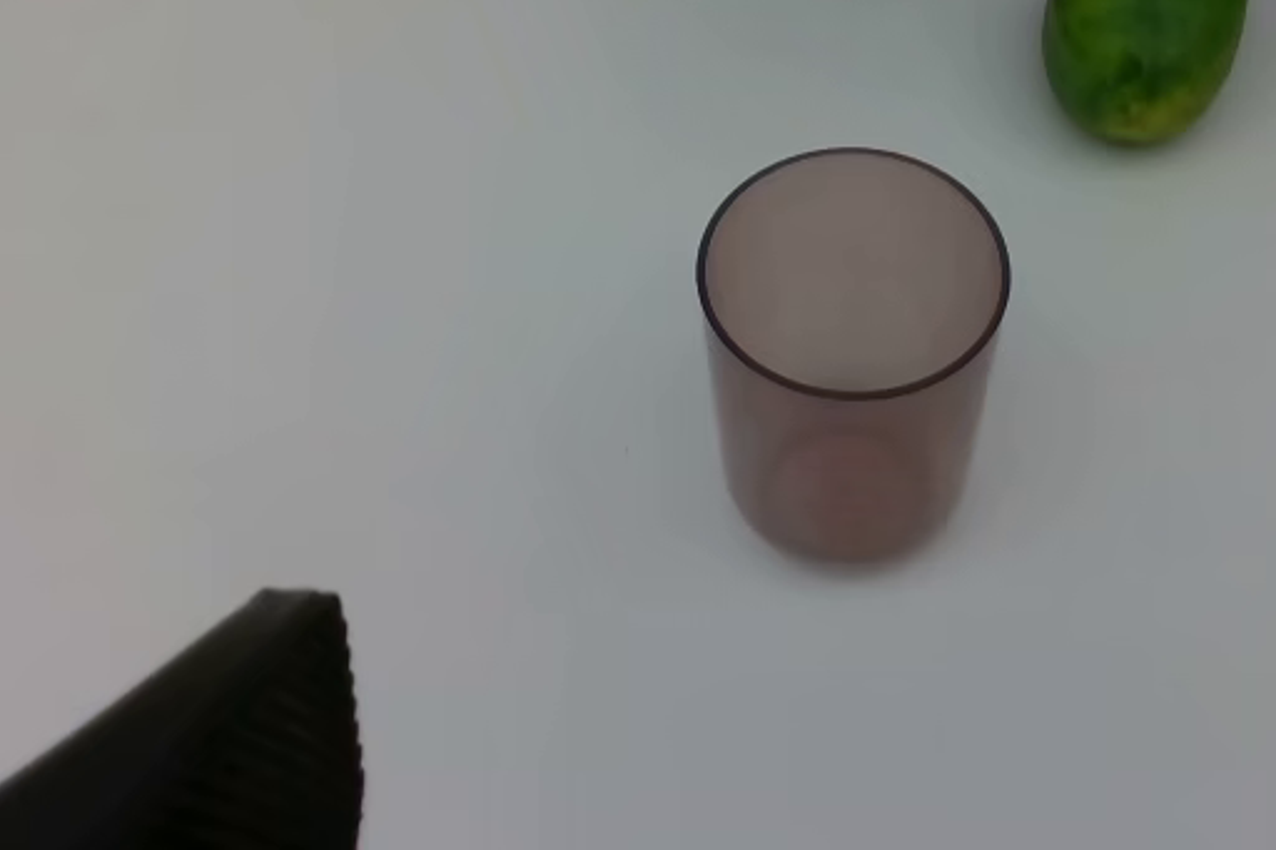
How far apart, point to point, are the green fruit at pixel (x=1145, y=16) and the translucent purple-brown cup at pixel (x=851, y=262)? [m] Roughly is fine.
About 0.13 metres.

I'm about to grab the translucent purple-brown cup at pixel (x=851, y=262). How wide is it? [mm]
About 62 millimetres.

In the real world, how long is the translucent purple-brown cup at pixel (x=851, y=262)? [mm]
About 106 millimetres.

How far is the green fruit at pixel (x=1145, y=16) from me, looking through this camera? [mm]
About 448 millimetres.

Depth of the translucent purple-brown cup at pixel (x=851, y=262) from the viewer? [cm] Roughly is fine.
About 38 centimetres.

